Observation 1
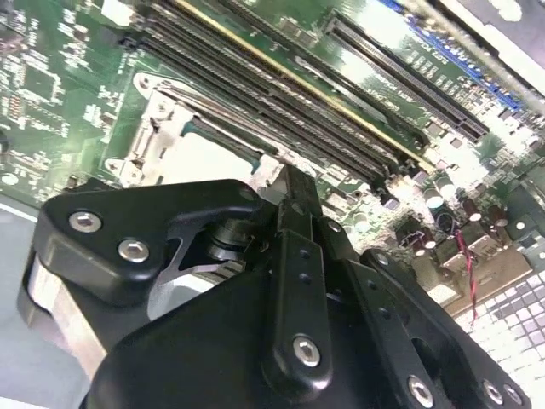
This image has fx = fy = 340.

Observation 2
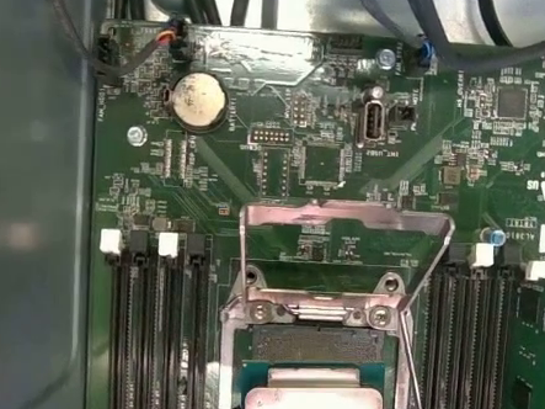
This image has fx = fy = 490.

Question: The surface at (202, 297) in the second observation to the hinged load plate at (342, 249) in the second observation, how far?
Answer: about 59 millimeters

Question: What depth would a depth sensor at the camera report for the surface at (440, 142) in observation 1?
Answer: about 170 millimeters

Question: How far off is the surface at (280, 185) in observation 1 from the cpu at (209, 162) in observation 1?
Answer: about 47 millimeters

